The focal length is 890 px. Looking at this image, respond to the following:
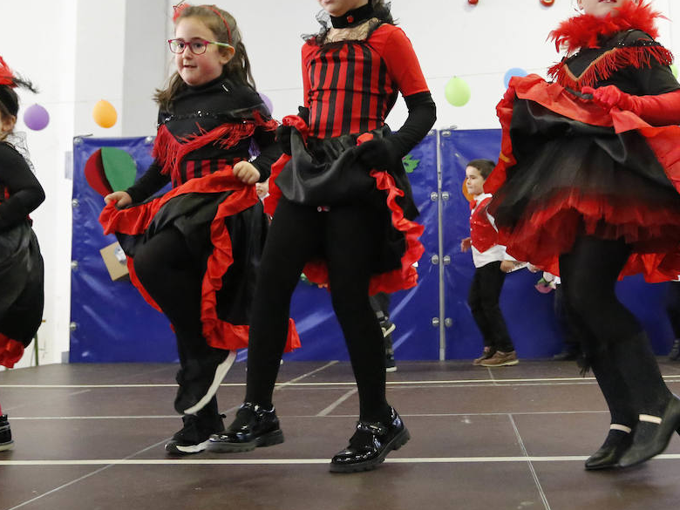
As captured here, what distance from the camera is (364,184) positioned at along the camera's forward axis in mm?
2140

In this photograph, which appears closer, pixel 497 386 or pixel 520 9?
pixel 497 386

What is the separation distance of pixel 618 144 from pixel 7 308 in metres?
1.76

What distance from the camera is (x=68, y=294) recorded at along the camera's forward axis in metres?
8.25

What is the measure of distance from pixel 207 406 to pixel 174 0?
22.4 feet

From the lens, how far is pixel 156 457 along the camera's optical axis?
2.41m

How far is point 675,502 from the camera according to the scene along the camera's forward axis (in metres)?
1.67

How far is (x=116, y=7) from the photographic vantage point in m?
7.86

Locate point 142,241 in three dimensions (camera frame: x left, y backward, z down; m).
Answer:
(0.57, -2.57, -0.04)

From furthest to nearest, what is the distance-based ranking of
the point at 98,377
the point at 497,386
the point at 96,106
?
1. the point at 96,106
2. the point at 98,377
3. the point at 497,386

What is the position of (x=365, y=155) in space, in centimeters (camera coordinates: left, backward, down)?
(-6, -214, -24)

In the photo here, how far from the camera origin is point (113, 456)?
96.3 inches

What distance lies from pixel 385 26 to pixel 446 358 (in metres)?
4.47

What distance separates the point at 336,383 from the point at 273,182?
2.64 m

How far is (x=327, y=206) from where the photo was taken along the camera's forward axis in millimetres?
2177

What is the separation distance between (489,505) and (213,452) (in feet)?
2.58

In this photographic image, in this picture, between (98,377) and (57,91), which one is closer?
(98,377)

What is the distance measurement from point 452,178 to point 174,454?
177 inches

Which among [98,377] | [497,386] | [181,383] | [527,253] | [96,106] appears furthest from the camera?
[96,106]

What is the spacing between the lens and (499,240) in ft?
7.12

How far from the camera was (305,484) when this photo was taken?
197 cm

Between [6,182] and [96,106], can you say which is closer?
[6,182]

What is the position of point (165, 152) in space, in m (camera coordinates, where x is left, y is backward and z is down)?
(0.53, -2.68, -0.31)
